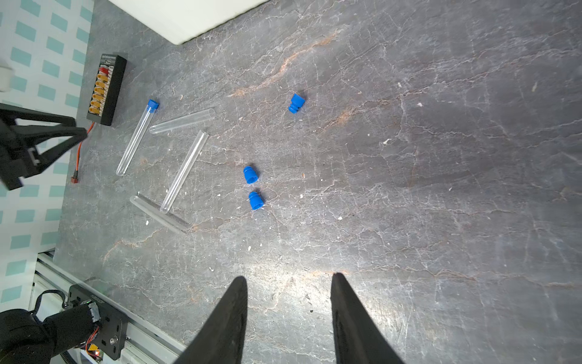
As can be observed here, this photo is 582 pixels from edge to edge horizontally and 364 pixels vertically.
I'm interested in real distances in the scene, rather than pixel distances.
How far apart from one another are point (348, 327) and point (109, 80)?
0.603m

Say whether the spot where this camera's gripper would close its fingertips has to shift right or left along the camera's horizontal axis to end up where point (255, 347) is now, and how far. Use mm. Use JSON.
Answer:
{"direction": "left", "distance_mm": 41}

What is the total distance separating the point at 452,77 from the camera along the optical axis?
0.206 meters

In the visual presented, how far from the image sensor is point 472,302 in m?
0.184

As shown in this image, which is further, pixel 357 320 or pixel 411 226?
pixel 411 226

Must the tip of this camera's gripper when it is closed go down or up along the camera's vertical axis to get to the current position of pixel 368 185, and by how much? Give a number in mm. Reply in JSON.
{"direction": "up", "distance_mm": 41}

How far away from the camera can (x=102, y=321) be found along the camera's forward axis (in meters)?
0.388

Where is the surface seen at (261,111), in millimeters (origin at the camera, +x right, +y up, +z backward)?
(-36, 88, -296)

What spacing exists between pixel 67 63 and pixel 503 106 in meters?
0.921

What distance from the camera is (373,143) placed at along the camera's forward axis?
230 mm

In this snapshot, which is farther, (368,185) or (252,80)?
(252,80)

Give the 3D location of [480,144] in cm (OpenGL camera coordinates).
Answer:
(18.4, 2.8, -19.2)

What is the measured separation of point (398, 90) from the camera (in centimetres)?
22.5

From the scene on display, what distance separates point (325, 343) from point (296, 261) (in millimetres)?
87

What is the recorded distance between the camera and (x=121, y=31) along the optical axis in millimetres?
478

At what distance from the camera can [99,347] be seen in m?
0.386

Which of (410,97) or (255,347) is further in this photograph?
(255,347)

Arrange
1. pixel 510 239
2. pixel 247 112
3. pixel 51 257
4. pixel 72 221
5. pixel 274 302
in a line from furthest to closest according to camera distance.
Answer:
1. pixel 51 257
2. pixel 72 221
3. pixel 247 112
4. pixel 274 302
5. pixel 510 239

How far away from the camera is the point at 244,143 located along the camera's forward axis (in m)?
0.303

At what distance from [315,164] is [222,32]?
270mm

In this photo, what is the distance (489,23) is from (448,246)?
20.6 centimetres

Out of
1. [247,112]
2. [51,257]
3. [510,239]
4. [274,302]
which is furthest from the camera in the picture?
[51,257]

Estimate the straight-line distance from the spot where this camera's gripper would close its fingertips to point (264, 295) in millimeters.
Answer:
199

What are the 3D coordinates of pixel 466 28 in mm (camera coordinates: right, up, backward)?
(183, 139, -205)

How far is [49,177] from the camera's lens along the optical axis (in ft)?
1.807

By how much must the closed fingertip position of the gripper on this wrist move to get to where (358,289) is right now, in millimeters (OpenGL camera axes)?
(78, -65, -128)

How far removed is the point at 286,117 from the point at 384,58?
0.132m
